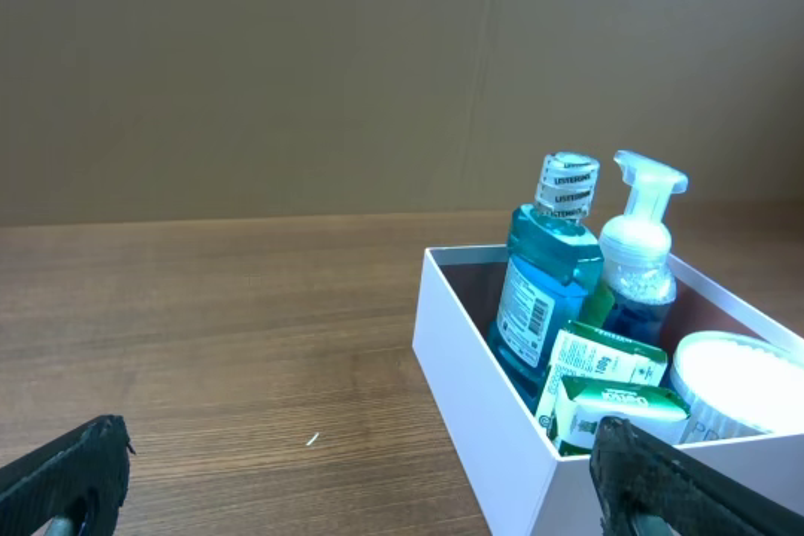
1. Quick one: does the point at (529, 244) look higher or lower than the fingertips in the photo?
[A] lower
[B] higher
[B]
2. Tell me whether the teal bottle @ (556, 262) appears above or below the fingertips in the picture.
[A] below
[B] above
[B]
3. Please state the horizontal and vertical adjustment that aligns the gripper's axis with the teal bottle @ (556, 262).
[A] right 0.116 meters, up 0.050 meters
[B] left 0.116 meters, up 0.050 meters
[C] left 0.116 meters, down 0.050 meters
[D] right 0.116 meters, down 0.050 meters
[D]
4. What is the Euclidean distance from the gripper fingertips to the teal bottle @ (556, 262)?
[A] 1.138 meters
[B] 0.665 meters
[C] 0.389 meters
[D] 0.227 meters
[D]
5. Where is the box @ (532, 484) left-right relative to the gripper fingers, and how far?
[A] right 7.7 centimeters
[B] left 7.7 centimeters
[A]
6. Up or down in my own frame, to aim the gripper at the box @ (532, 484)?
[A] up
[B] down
[B]
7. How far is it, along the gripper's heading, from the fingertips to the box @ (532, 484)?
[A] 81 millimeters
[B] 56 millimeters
[A]
